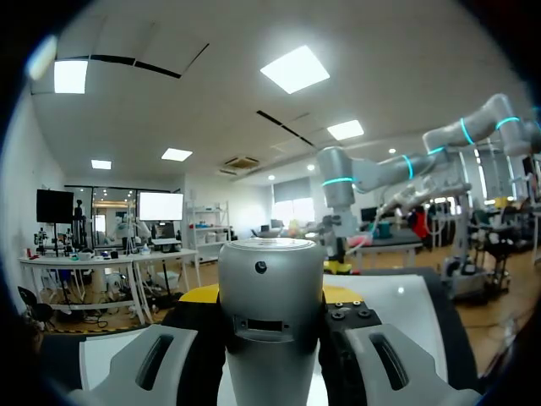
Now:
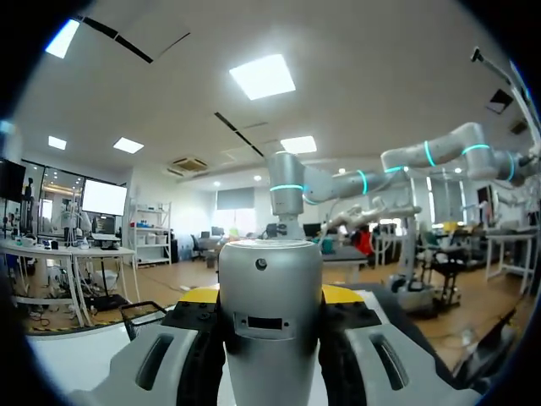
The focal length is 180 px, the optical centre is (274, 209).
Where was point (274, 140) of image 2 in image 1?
[321, 129]
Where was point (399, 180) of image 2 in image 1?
[442, 161]
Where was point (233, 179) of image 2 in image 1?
[287, 171]
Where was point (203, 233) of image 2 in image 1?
[262, 227]
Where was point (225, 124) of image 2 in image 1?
[269, 120]
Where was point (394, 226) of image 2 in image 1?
[448, 204]
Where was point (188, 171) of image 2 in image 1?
[241, 169]
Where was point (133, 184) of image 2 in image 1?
[187, 189]
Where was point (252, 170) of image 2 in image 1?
[304, 160]
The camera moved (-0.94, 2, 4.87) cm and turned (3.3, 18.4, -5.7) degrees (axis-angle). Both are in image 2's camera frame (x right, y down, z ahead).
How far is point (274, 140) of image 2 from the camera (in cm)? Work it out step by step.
Same point in image 1: (321, 129)
Lens distortion: too large to triangulate
Depth by eye ≈ 316.7 cm
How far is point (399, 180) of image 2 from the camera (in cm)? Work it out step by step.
Same point in image 1: (442, 161)
Lens distortion: too large to triangulate
Depth by eye ≈ 59.5 cm
